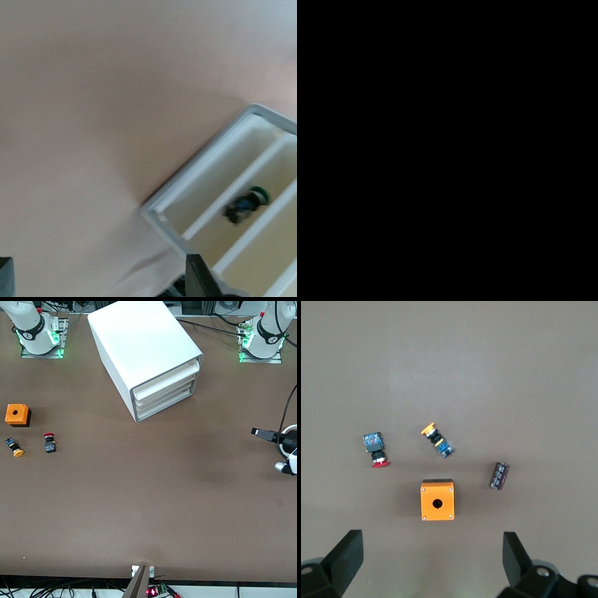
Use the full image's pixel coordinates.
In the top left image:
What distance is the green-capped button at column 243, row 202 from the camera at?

Depth: 50.1cm.

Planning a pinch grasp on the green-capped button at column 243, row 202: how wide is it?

Something like 3.3cm.

